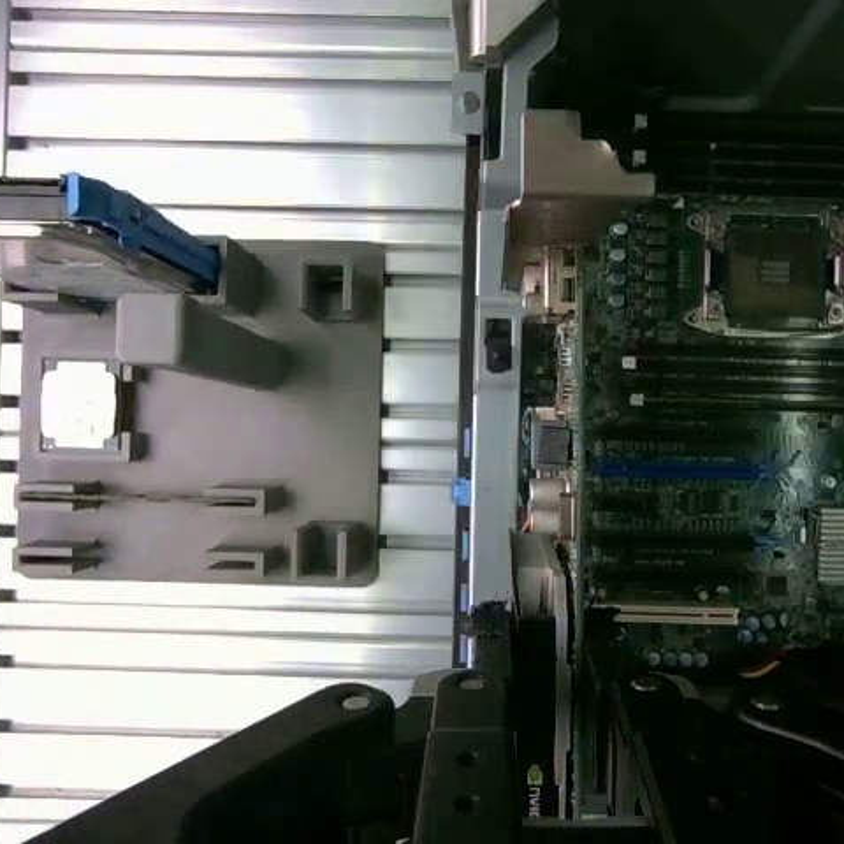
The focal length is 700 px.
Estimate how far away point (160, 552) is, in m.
0.406
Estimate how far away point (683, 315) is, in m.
0.394
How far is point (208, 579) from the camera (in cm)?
39.9
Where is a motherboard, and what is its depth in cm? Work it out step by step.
Location: (783, 394)
Edges: (769, 201), (800, 643)
Span in the image = √((800 − 769)² + (643 − 201)²) = 443 px
Real span ≈ 25.3 cm
Distance from the camera = focal length × real span / span in the image = 700 × 25.3 / 443 = 40.0 cm
